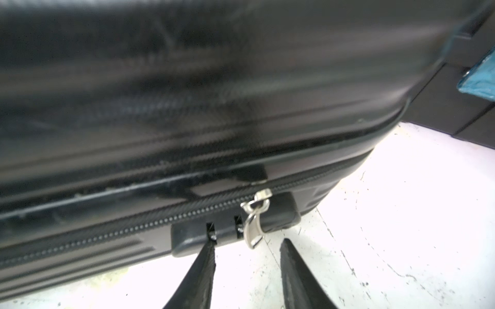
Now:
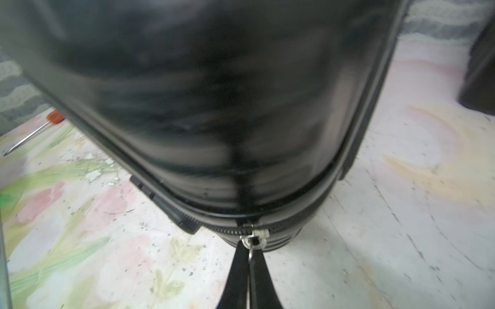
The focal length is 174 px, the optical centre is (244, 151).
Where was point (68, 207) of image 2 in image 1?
out of view
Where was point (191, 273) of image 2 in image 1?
out of view
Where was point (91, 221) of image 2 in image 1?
out of view
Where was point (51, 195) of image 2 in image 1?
out of view
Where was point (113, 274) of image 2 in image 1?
out of view
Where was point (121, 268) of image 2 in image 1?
out of view
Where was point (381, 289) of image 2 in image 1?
out of view
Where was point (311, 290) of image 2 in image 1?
out of view
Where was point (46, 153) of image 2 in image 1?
out of view
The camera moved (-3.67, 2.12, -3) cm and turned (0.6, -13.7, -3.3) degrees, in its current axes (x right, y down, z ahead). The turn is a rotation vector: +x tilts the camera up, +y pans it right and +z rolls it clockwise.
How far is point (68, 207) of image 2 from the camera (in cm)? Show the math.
In image 1: out of view, so can't triangulate
Estimated depth ≈ 25.6 cm
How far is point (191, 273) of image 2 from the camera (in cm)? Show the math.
In image 1: out of view, so can't triangulate
Estimated depth ≈ 18.0 cm
